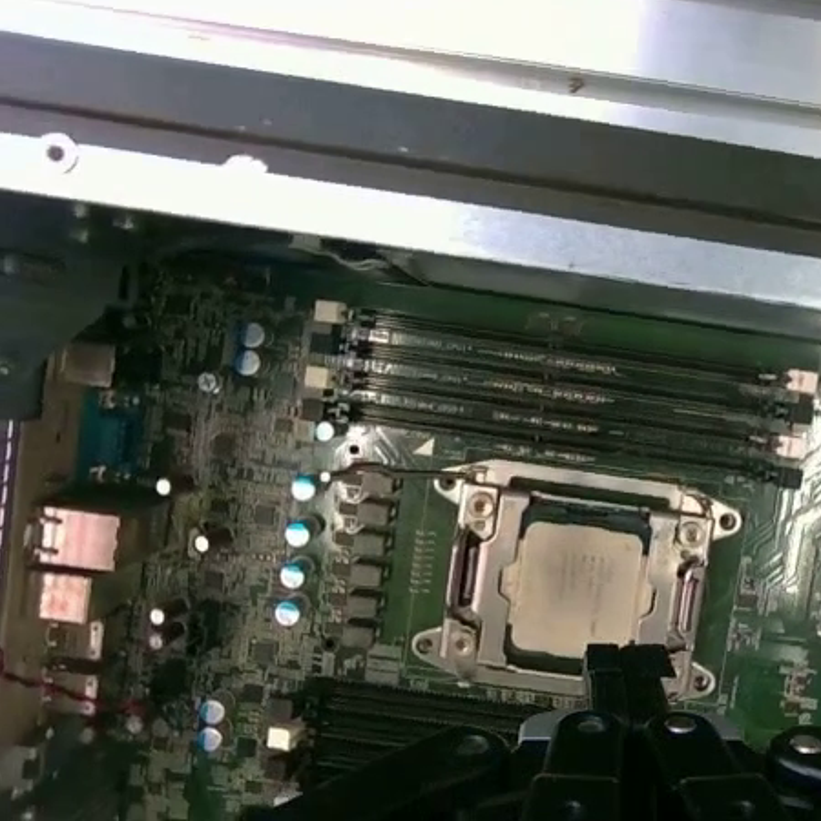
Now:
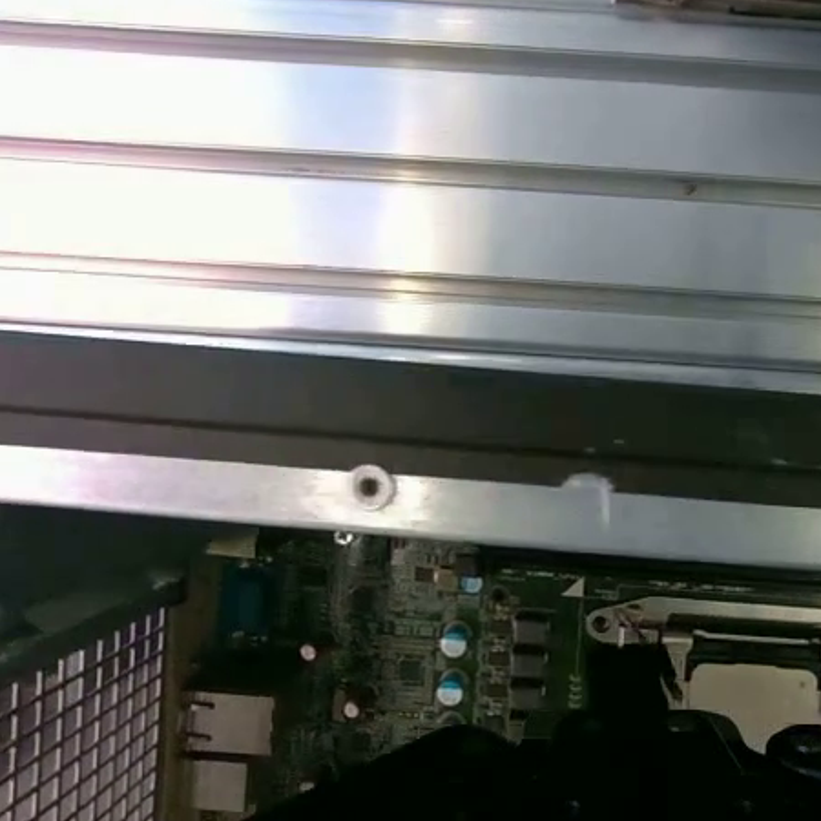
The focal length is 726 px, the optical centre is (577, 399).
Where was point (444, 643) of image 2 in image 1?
[295, 487]
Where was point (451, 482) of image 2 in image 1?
[127, 154]
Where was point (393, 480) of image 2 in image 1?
[76, 149]
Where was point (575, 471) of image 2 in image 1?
[235, 152]
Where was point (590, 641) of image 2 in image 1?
[436, 497]
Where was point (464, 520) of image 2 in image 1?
[136, 191]
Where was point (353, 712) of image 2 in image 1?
[203, 545]
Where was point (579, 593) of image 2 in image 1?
[429, 452]
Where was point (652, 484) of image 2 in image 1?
[299, 167]
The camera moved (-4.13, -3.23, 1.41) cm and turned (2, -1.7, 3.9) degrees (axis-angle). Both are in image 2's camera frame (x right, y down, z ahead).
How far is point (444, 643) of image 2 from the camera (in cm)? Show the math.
Same point in image 1: (295, 487)
Lens distortion: small
With the camera's turn undone = (295, 487) rotated by (-2, 1.7, -3.9) degrees = (326, 530)
Shift in x = 326 - 444 = -118 px
Pixels from centre = 326 - 577 = -251 px
Depth = (focal length * move right - pixels from centre * move ahead) / shift = (726 * (-4.13) - (-251) * 1.41) / (-118) = (-2998.38 - (-353.91)) / (-118) = -2644.47 / (-118) = 22.4 cm
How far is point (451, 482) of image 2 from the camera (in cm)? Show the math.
Same point in image 1: (127, 154)
Lens distortion: small
With the camera's turn undone = (127, 154) rotated by (-2, 1.7, -3.9) degrees = (146, 215)
Shift in x = 146 - 451 = -305 px
Pixels from centre = 146 - 577 = -431 px
Depth = (focal length * move right - pixels from centre * move ahead) / shift = (726 * (-4.13) - (-431) * 1.41) / (-305) = (-2998.38 - (-607.71)) / (-305) = -2390.67 / (-305) = 7.8 cm
